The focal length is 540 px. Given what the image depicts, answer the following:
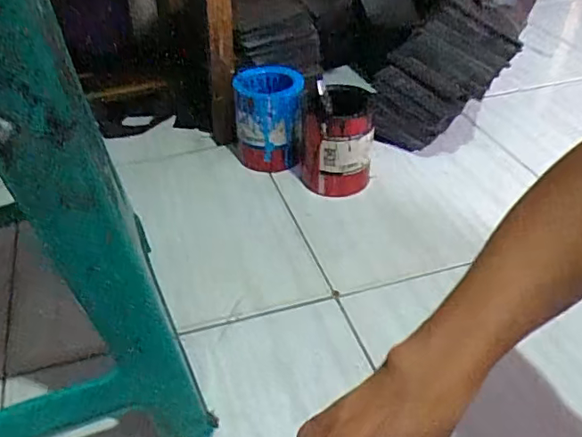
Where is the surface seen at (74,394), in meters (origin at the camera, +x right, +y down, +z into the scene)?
(-0.184, 0.150, 0.448)

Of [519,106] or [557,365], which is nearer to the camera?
[557,365]

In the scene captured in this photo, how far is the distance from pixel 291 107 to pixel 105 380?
1.574 feet

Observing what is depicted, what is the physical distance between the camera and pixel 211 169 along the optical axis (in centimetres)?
85.2

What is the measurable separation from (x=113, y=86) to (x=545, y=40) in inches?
36.29

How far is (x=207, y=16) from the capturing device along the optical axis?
29.65 inches

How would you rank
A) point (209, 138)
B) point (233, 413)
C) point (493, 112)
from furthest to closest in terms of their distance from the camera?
point (493, 112) → point (209, 138) → point (233, 413)

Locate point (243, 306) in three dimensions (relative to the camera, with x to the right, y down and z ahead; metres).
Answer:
(-0.059, 0.108, 0.664)

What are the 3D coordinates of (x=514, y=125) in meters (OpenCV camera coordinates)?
(0.466, -0.194, 1.168)

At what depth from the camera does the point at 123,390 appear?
0.472 meters

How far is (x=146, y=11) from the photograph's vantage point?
772 mm

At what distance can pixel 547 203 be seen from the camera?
0.373 m

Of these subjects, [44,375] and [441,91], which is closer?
[44,375]

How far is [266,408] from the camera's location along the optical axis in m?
0.567

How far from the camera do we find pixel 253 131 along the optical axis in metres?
0.823

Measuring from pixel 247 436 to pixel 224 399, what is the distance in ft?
0.150

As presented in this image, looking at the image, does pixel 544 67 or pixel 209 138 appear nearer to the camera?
pixel 209 138

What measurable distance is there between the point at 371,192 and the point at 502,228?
1.504 feet

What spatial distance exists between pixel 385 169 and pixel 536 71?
514 millimetres

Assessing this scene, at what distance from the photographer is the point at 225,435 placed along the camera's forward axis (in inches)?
21.16

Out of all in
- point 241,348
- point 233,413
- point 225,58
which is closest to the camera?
point 233,413

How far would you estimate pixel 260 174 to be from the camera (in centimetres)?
86.5

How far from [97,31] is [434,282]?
60.0 cm
